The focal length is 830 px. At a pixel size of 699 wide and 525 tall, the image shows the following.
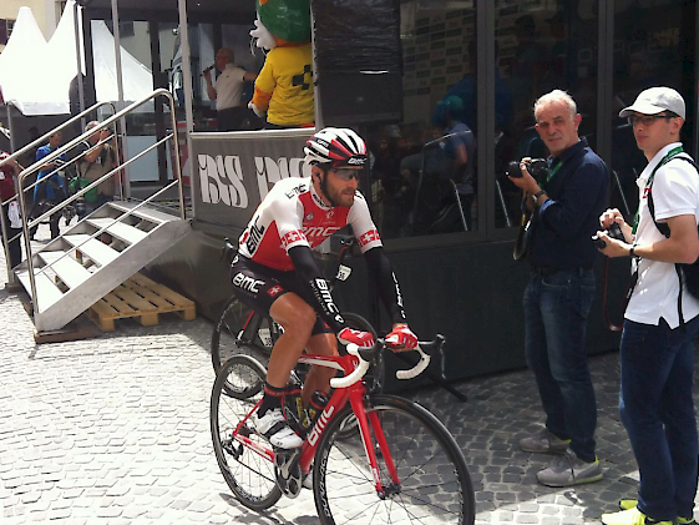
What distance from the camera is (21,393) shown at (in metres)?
6.06

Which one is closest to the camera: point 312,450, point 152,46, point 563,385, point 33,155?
point 312,450

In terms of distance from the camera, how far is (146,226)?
889 cm

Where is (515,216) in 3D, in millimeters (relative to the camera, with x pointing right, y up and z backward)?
(1214, 338, -6050)

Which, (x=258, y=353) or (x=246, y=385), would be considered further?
(x=258, y=353)

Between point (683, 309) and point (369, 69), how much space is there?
281 centimetres

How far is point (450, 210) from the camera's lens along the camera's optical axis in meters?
5.82

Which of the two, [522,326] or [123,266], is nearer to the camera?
[522,326]

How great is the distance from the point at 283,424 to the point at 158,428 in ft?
5.89

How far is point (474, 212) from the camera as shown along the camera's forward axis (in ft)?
19.3

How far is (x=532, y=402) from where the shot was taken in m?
5.47

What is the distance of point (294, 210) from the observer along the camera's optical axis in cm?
367

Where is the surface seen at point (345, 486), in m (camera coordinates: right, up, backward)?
(-0.02, -0.93, -3.44)

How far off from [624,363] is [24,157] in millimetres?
18495

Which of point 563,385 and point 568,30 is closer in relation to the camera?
point 563,385

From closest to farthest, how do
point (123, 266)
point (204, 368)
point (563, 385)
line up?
point (563, 385), point (204, 368), point (123, 266)

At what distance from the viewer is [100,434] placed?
17.0 ft

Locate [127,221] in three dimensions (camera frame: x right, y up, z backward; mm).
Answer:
(-2582, 479, -9635)

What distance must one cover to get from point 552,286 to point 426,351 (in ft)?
3.96

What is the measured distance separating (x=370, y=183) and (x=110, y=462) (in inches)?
94.2

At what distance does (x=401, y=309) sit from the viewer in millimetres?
3507

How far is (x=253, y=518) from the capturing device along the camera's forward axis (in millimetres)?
3963

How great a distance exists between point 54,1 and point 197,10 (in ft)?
101
